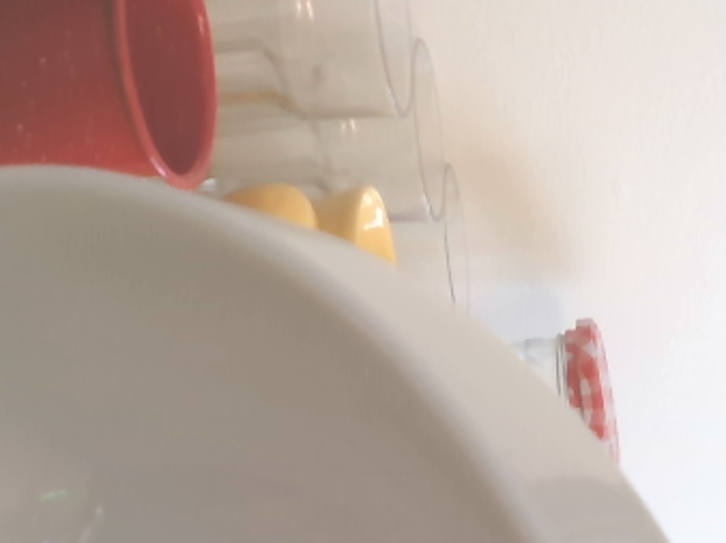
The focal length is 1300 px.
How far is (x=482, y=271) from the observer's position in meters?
0.710

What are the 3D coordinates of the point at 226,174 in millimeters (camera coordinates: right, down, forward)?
(-61, -43, 582)

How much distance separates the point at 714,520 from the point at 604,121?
27.2cm

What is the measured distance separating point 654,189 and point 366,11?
247 millimetres

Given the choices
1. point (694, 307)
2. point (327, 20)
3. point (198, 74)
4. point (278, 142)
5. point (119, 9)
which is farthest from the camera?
point (694, 307)

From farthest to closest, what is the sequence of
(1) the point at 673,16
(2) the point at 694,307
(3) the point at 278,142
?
(2) the point at 694,307 → (1) the point at 673,16 → (3) the point at 278,142

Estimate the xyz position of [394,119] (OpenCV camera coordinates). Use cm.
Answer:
(1.3, -6.3, 53.5)

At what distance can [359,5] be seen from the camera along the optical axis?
1.574ft

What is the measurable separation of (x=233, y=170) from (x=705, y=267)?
0.266m

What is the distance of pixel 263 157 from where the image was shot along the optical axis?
0.569m

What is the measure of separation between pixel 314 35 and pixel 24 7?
5.45 inches

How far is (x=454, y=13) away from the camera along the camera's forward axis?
626mm

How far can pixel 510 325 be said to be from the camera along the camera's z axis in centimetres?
72.8

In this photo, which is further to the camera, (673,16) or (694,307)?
(694,307)

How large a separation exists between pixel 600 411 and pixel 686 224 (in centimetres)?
10.6

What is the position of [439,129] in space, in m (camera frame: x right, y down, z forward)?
(0.037, -0.069, 0.634)

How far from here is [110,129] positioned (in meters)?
0.376

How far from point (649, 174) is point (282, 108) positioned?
234 millimetres

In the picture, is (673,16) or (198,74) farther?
(673,16)

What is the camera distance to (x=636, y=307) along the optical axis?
2.335 feet

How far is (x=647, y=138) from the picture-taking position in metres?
0.654

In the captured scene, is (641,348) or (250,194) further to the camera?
(641,348)

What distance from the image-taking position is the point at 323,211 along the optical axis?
504 millimetres
